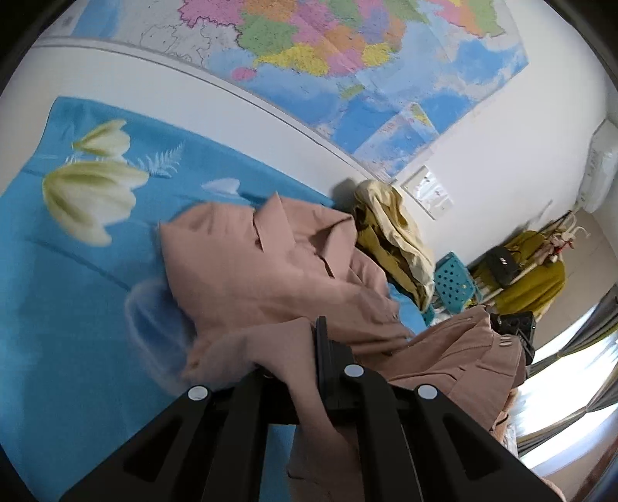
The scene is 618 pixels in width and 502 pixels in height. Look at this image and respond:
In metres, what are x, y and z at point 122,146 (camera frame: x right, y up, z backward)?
(-0.312, 0.200, -0.267)

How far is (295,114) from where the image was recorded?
359mm

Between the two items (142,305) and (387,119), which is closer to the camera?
(142,305)

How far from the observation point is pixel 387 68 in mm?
298

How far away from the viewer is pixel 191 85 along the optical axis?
10.15 inches

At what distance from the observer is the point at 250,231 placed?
0.332 metres

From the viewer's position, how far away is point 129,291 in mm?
186

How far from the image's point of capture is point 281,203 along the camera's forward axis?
0.395 meters

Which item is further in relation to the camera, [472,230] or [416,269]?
[472,230]

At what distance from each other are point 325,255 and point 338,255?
33 millimetres

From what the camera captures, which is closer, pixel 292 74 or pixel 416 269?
pixel 292 74

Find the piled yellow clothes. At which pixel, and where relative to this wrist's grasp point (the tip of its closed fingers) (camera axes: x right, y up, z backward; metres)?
(390, 232), offset (0.186, 0.112, -0.383)

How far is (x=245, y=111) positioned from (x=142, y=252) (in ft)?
0.925

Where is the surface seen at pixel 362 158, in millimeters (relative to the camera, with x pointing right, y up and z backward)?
(118, 235, -475)

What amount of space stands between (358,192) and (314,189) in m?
0.099

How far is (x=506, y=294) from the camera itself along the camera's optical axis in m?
0.953

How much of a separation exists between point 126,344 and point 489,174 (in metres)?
0.946

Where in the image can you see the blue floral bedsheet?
(77, 290)

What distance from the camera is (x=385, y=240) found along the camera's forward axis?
534 millimetres
